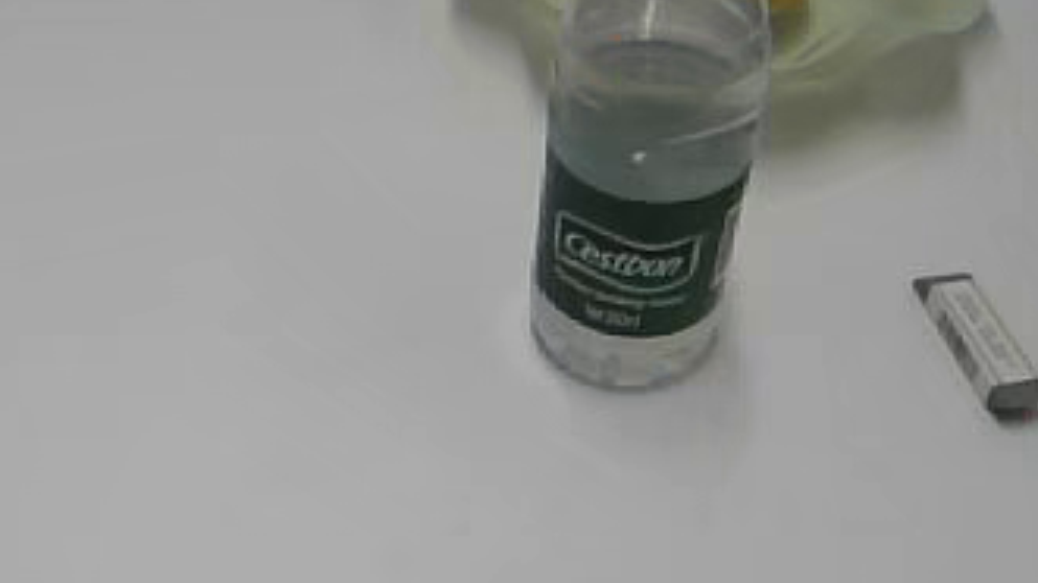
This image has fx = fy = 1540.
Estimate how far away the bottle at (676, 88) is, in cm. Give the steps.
Physical size ≈ 5.5 cm
Opposite edges: (555, 70), (762, 102)
Apparent size = √((762 − 555)² + (102 − 70)²) = 209 px
Depth = focal length × physical size ÷ apparent size = 1540 × 5.5 ÷ 209 = 40.5 cm
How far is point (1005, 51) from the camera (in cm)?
60.3
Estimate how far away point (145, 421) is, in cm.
46.3
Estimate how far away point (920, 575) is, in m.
0.43
